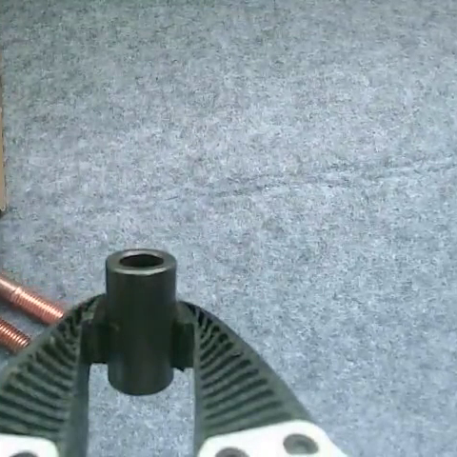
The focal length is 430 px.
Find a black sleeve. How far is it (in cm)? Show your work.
Location: (141, 285)
Opposite edges: (138, 395), (141, 249)
Apparent span = √((141 − 138)² + (395 − 249)²) = 146 px
Real span ≈ 3.9 cm
Distance = focal length × real span / apparent span = 430 × 3.9 / 146 = 11.5 cm
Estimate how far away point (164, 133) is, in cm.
23.9
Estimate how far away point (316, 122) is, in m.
0.240
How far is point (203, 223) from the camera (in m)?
0.220
